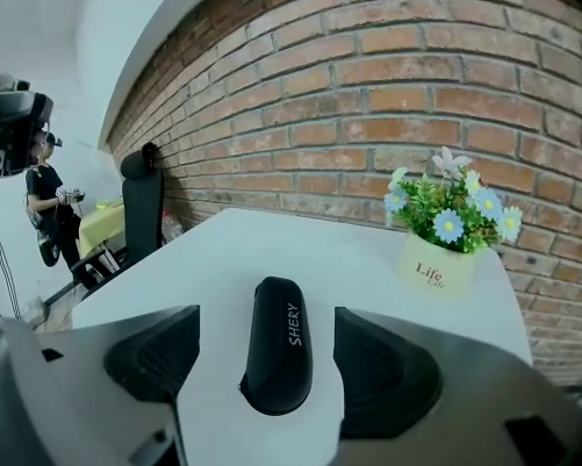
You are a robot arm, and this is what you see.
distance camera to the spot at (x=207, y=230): 20.1 in.
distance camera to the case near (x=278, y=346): 5.7 in.
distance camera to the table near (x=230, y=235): 18.6 in.
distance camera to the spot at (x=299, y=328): 6.7 in.
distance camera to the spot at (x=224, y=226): 20.5 in.
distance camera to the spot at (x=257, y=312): 7.5 in.
